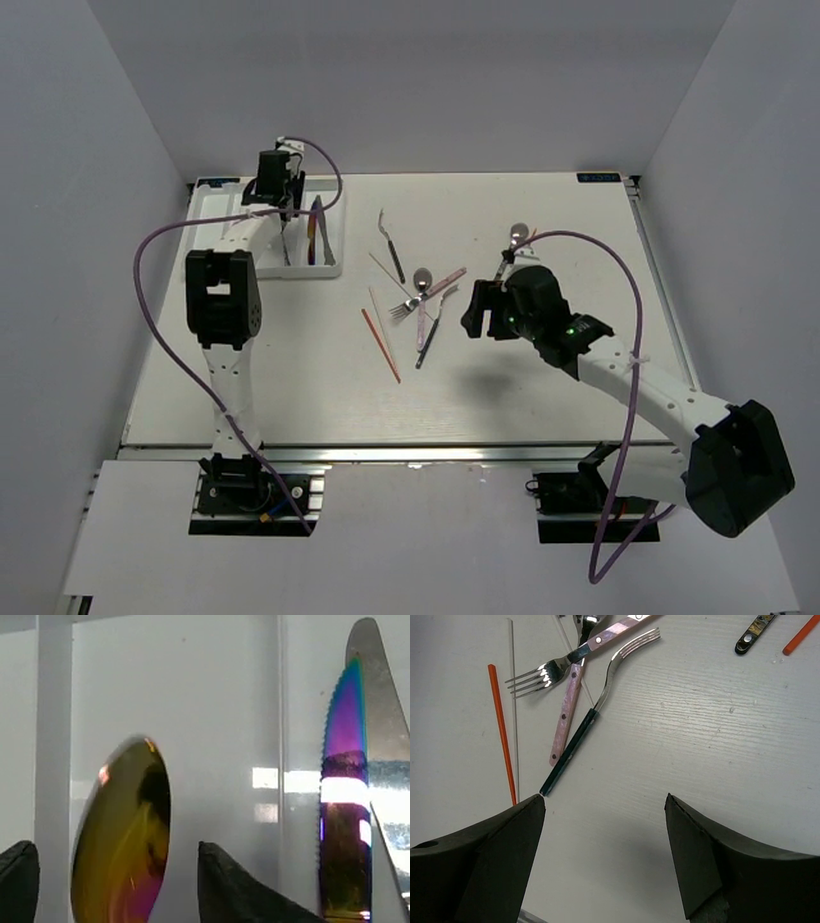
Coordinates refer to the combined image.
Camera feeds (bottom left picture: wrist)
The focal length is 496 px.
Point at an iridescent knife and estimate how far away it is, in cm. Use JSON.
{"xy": [345, 805], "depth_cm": 19.5}
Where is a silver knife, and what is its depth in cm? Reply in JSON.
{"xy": [401, 818], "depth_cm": 18.9}
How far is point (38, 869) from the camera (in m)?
0.12
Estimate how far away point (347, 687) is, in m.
0.20
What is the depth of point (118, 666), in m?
0.23
